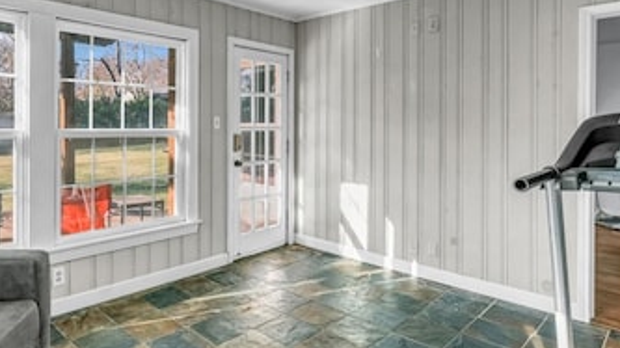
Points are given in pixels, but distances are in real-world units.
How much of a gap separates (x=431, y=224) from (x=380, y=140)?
31.8 inches

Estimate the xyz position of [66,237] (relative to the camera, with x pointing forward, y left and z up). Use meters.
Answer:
(2.99, 1.67, -0.43)

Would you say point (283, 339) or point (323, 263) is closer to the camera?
point (283, 339)

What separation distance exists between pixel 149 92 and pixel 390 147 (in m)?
2.11

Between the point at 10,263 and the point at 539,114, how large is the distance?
3.40m

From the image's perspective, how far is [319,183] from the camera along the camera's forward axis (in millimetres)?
4703

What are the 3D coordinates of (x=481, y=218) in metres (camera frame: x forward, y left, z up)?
(3.81, -1.24, -0.31)

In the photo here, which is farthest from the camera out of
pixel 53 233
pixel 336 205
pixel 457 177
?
pixel 336 205

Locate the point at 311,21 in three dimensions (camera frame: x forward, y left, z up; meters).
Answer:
(4.57, 0.00, 1.55)

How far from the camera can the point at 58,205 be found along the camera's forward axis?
9.55 ft

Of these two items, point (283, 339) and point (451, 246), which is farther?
point (451, 246)

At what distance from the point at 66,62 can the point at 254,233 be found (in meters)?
2.35

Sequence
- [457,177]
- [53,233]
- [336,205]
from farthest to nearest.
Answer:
[336,205] → [457,177] → [53,233]

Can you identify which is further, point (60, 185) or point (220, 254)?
point (220, 254)

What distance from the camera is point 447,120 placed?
153 inches

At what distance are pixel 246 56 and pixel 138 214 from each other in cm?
177

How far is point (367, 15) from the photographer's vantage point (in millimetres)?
4190

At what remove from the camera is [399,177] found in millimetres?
4175

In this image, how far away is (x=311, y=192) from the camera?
15.6 ft

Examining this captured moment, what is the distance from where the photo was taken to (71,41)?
289 centimetres

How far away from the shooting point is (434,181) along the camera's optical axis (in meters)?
3.99

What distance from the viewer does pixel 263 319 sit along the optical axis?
3137 mm

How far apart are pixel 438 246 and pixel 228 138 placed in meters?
1.94
